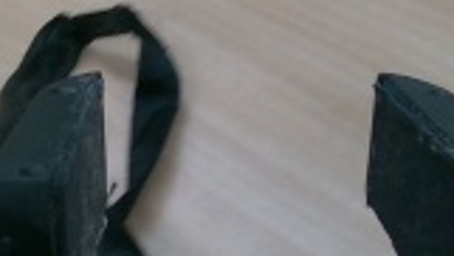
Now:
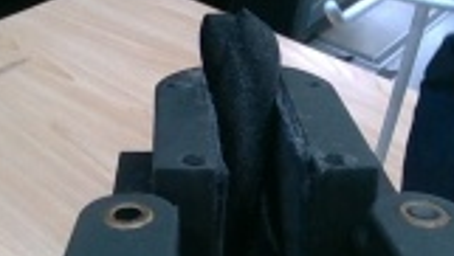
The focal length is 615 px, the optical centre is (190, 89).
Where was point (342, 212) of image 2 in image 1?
on the gripper
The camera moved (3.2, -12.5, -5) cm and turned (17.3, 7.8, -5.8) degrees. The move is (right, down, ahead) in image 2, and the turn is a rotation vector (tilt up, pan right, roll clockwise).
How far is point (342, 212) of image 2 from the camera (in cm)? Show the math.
Match in image 1: it moves with the camera, so can't triangulate
Estimated depth ~ 7.6 cm
